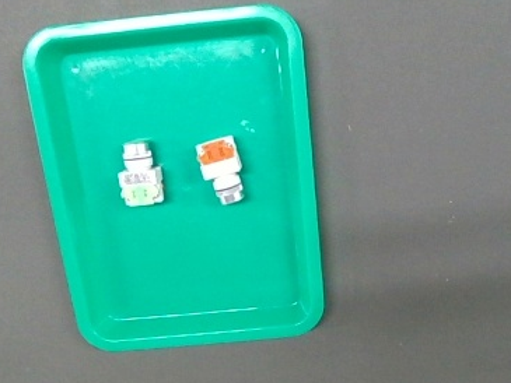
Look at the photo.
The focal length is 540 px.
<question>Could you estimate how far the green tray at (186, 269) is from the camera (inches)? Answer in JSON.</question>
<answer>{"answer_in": 23.0}</answer>
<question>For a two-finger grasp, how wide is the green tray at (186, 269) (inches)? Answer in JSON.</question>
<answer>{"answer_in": 10.3}</answer>
